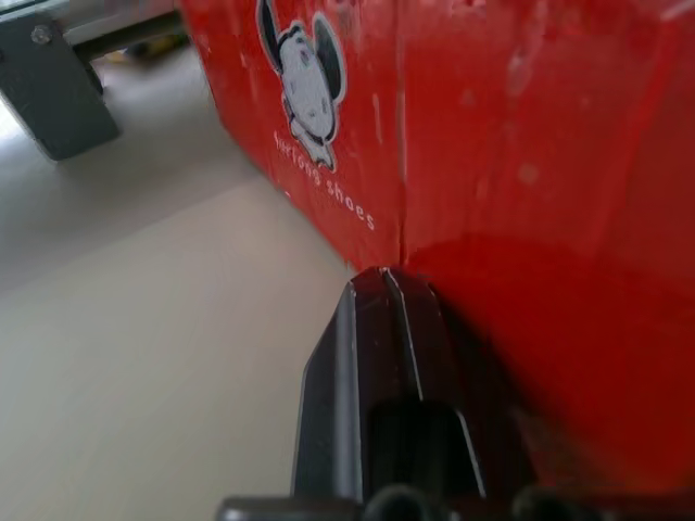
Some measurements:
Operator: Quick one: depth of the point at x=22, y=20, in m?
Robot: I'd estimate 0.19 m.
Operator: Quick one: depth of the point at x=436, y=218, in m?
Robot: I'd estimate 0.08 m.
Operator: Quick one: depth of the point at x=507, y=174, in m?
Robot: I'd estimate 0.06 m.
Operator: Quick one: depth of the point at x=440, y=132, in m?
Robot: I'd estimate 0.07 m.
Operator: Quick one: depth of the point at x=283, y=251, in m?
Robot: I'd estimate 0.14 m.
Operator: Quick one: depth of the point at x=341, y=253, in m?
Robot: I'd estimate 0.13 m.
